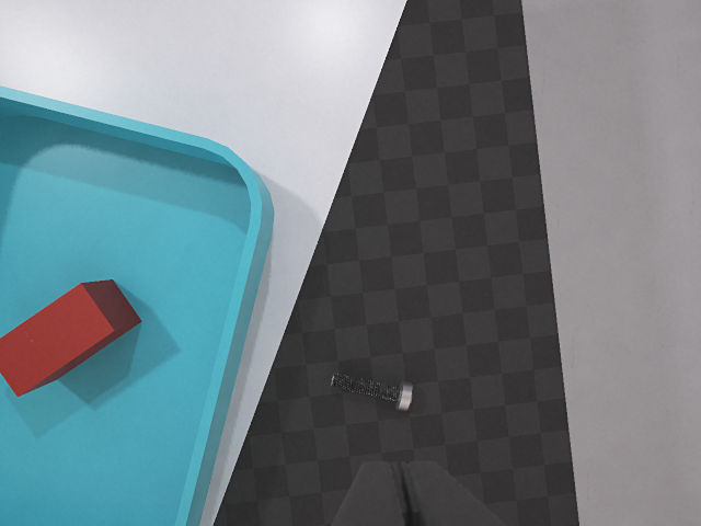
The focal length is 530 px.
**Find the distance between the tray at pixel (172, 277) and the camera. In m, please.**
0.285

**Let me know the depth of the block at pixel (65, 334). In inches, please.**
9.8

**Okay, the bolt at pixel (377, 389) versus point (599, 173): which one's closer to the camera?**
bolt at pixel (377, 389)

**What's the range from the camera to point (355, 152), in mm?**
289

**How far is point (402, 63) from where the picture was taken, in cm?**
28.9

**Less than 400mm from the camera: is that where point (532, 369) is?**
Yes.

